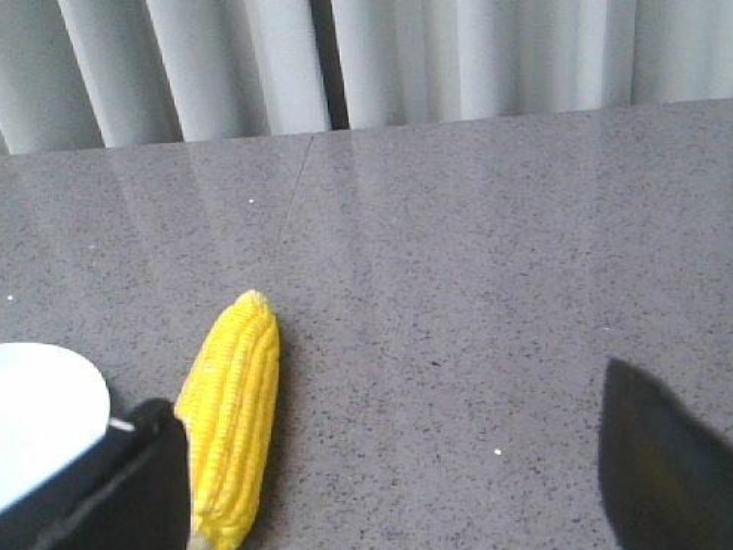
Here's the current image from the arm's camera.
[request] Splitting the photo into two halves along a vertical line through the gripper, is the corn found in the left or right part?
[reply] Left
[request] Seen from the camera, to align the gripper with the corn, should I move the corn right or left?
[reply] Right
